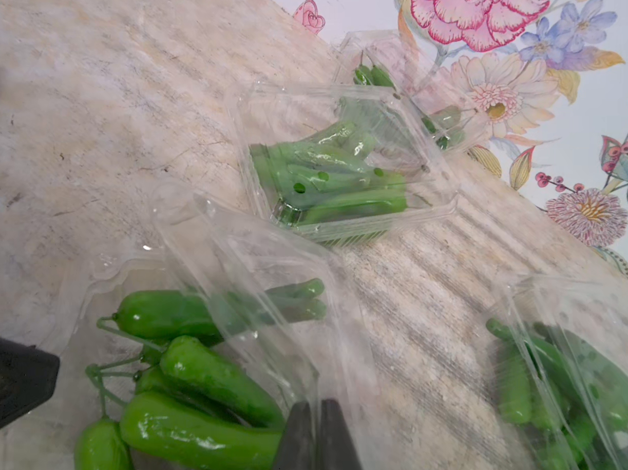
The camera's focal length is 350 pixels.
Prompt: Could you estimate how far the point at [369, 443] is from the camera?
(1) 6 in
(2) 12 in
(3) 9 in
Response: (3)

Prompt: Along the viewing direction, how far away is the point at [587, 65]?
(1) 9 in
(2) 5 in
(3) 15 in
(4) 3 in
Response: (3)

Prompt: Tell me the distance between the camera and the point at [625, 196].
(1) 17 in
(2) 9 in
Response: (1)

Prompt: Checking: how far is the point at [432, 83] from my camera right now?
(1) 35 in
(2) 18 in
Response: (2)

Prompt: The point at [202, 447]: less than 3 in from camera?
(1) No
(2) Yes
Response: (1)

